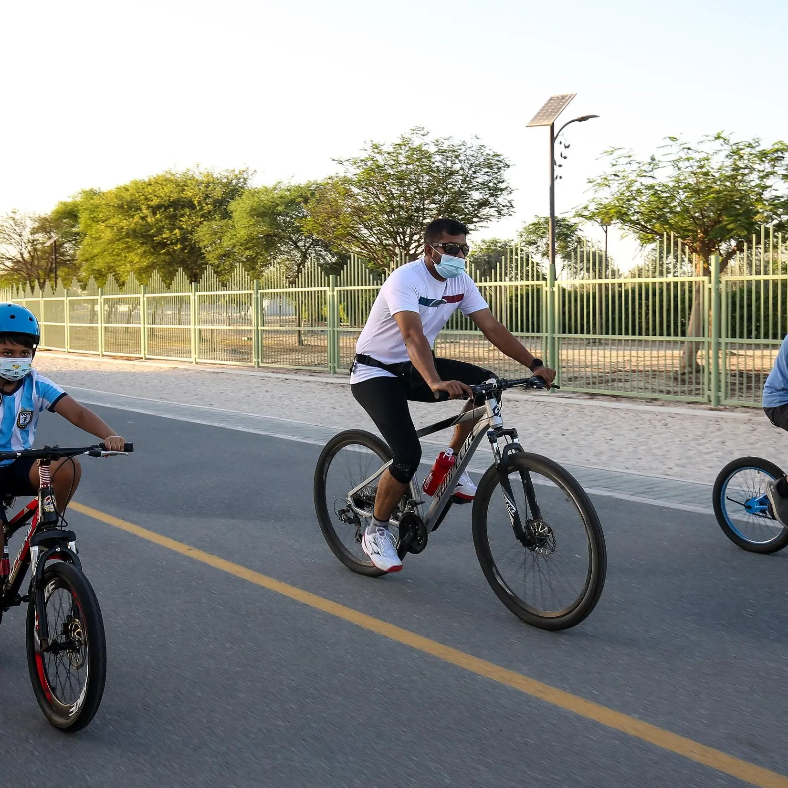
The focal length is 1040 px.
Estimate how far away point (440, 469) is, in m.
5.375
